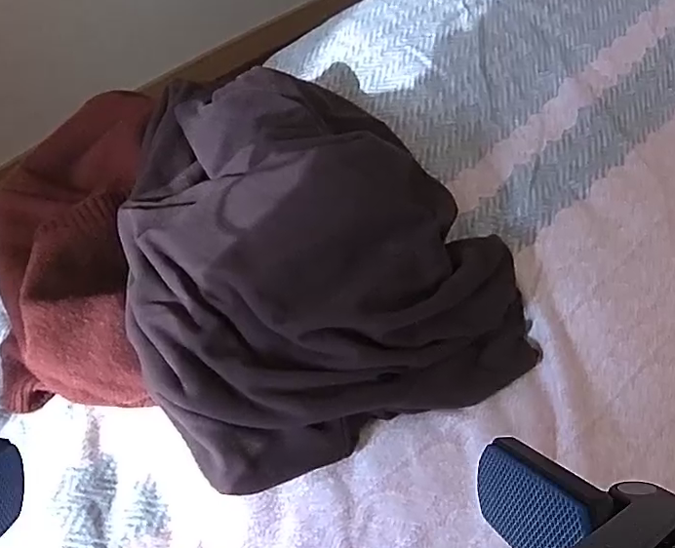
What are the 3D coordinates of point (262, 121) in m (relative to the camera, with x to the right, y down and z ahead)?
(-0.053, -0.112, 0.525)

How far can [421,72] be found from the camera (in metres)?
0.668

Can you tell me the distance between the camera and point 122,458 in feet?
1.434

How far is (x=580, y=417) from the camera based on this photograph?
0.454 m

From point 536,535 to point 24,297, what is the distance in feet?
1.345

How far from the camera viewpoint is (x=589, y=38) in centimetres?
67.5

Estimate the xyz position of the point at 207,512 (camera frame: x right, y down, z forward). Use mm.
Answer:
(-75, 143, 416)

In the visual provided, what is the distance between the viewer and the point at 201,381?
41.9 centimetres

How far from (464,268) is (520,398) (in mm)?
94

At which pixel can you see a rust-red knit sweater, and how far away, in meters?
[61,296], 0.456 meters

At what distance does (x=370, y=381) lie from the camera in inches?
17.32

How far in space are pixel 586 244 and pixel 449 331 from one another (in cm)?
15.5

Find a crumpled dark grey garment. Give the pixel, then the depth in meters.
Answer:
(296,296), 0.435 meters

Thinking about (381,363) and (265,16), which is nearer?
(381,363)

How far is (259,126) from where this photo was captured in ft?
1.715

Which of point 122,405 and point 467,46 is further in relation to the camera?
point 467,46

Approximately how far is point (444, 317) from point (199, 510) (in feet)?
0.637

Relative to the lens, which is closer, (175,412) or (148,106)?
(175,412)

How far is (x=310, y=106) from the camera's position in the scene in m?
0.554
